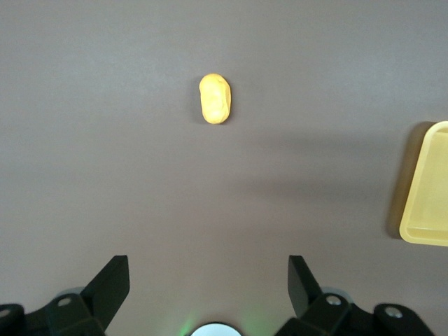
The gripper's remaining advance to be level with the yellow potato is 340 mm.
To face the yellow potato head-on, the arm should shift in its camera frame up.
